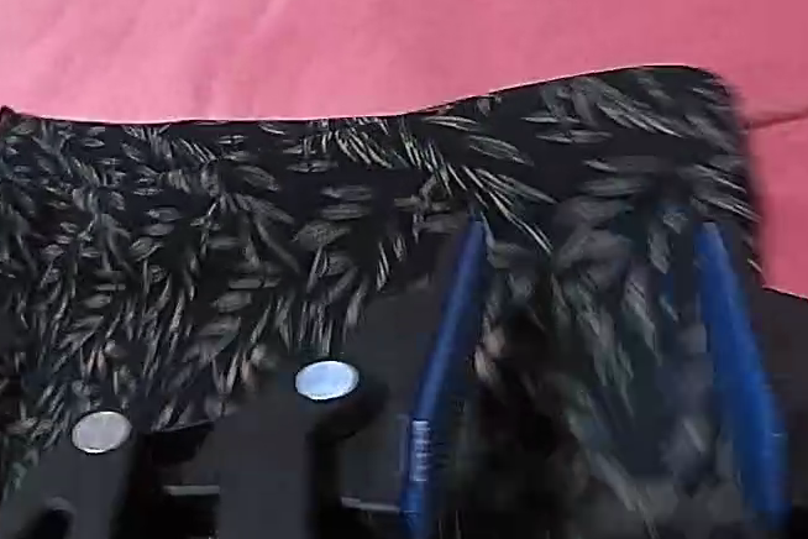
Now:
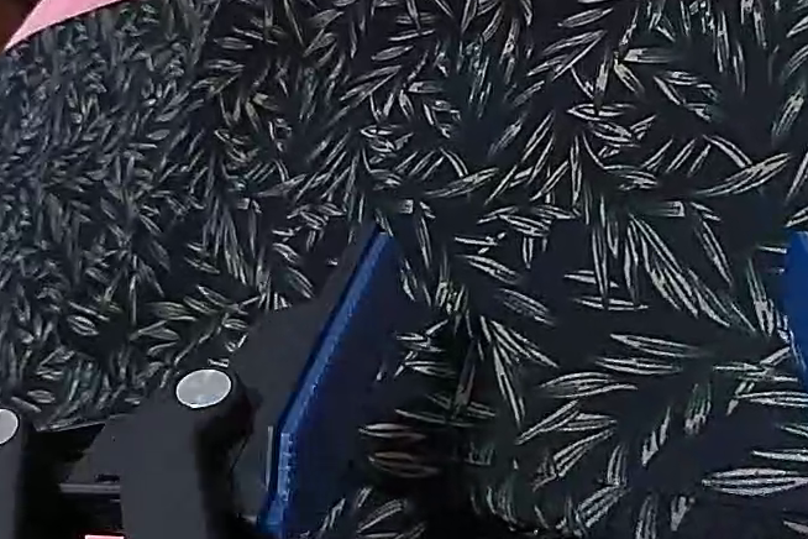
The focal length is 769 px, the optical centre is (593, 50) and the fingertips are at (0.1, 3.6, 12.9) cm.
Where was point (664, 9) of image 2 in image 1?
[289, 309]
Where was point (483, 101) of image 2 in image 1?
[151, 378]
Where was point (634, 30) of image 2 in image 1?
[263, 327]
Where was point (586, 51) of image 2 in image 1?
[226, 341]
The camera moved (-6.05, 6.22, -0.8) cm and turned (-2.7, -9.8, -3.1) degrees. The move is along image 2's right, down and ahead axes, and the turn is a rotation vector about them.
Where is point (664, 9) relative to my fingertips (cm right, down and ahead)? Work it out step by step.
Match in image 1: (289, 309)
Lens distortion: too large to triangulate
Depth ≈ 17.8 cm
Right of the camera = (x - centre x) × depth / focal length = (664 - 593) × 17.8 / 769 = 1.6 cm
Down from the camera = (y - centre y) × depth / focal length = (9 - 50) × 17.8 / 769 = -0.9 cm
Offset = (right, down, depth) - fingertips = (1.6, -0.9, 17.8) - (0.1, 3.6, 12.9) = (1.5, -4.5, 4.9) cm
Would the fingertips close on that exact spot? no
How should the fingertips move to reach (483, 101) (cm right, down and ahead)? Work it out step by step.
Match in image 1: (151, 378)
Lens distortion: too large to triangulate
Depth ≈ 18.4 cm
Right of the camera = (x - centre x) × depth / focal length = (483 - 593) × 18.4 / 769 = -2.6 cm
Down from the camera = (y - centre y) × depth / focal length = (101 - 50) × 18.4 / 769 = 1.2 cm
Offset = (right, down, depth) - fingertips = (-2.6, 1.2, 18.4) - (0.1, 3.6, 12.9) = (-2.7, -2.4, 5.5) cm
Would the fingertips close on that exact spot? no
